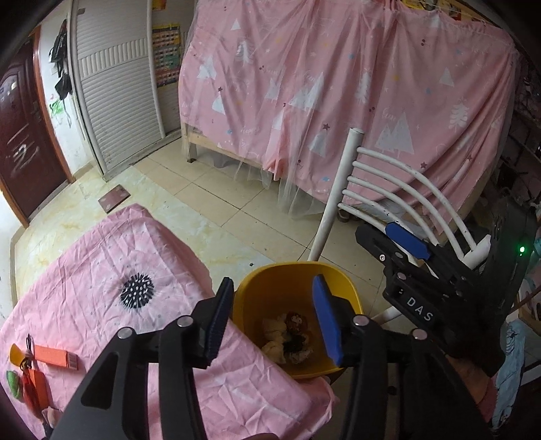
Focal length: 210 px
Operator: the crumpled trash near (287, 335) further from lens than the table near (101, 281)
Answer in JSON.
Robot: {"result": true}
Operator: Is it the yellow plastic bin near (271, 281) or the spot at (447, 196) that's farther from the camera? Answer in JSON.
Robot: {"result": "spot at (447, 196)"}
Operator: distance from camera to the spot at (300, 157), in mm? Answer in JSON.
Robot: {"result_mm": 1065}
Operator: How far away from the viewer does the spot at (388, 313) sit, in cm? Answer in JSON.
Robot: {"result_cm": 43.5}
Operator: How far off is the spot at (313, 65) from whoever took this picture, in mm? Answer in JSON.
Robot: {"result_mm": 776}
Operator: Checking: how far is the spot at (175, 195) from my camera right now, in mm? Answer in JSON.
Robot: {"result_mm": 1404}
